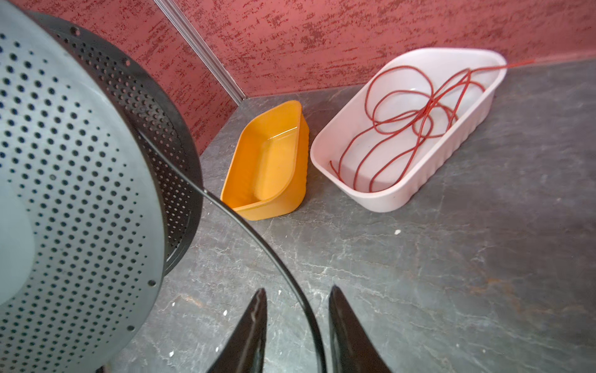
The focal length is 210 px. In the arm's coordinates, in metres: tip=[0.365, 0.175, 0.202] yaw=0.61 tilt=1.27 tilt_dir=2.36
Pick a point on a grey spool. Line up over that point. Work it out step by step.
Grey spool: at (79, 180)
Going straight down, the gripper lands at: (383, 349)
Offset right in the image ≈ -0.062 m
Offset up in the image ≈ 0.036 m
Image right, in the arm's axes = (cos(yaw), sin(yaw)) = (cos(0.61), sin(0.61)) = (0.820, 0.573)
Image up, in the arm's axes = (-sin(yaw), cos(yaw)) = (-0.573, 0.820)
Move = offset right * image right + offset up * image up = -0.062 * (0.820, 0.573) + 0.036 * (-0.573, 0.820) = (-0.071, -0.006) m
Goal = tip + move = (0.365, 0.175) + (-0.071, -0.006) = (0.294, 0.169) m
Length of the move = sqrt((-0.071)^2 + (-0.006)^2) = 0.071 m
Lined up already (within 0.02 m)? 0.071 >= 0.02, so no
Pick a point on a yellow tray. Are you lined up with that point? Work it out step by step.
Yellow tray: at (264, 192)
Going straight down, the gripper lands at: (383, 349)
Offset right in the image ≈ -0.167 m
Offset up in the image ≈ 0.261 m
Image right, in the arm's axes = (cos(yaw), sin(yaw)) = (cos(0.61), sin(0.61)) = (0.820, 0.573)
Image up, in the arm's axes = (-sin(yaw), cos(yaw)) = (-0.573, 0.820)
Move = offset right * image right + offset up * image up = -0.167 * (0.820, 0.573) + 0.261 * (-0.573, 0.820) = (-0.286, 0.118) m
Goal = tip + move = (0.365, 0.175) + (-0.286, 0.118) = (0.079, 0.293) m
Length of the move = sqrt((-0.286)^2 + 0.118^2) = 0.309 m
Lined up (within 0.02 m)? 0.309 >= 0.02, so no
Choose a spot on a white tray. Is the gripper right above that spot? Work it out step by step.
White tray: at (439, 62)
Going straight down, the gripper lands at: (383, 349)
Offset right in the image ≈ 0.188 m
Offset up in the image ≈ 0.304 m
Image right, in the arm's axes = (cos(yaw), sin(yaw)) = (cos(0.61), sin(0.61)) = (0.820, 0.573)
Image up, in the arm's axes = (-sin(yaw), cos(yaw)) = (-0.573, 0.820)
Move = offset right * image right + offset up * image up = 0.188 * (0.820, 0.573) + 0.304 * (-0.573, 0.820) = (-0.020, 0.357) m
Goal = tip + move = (0.365, 0.175) + (-0.020, 0.357) = (0.345, 0.532) m
Length of the move = sqrt((-0.020)^2 + 0.357^2) = 0.358 m
Lined up (within 0.02 m)? 0.358 >= 0.02, so no
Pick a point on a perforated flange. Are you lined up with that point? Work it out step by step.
Perforated flange: at (147, 106)
Going straight down, the gripper lands at: (383, 349)
Offset right in the image ≈ -0.069 m
Offset up in the image ≈ 0.106 m
Image right, in the arm's axes = (cos(yaw), sin(yaw)) = (cos(0.61), sin(0.61)) = (0.820, 0.573)
Image up, in the arm's axes = (-sin(yaw), cos(yaw)) = (-0.573, 0.820)
Move = offset right * image right + offset up * image up = -0.069 * (0.820, 0.573) + 0.106 * (-0.573, 0.820) = (-0.117, 0.047) m
Goal = tip + move = (0.365, 0.175) + (-0.117, 0.047) = (0.248, 0.222) m
Length of the move = sqrt((-0.117)^2 + 0.047^2) = 0.126 m
Lined up (within 0.02 m)? 0.126 >= 0.02, so no
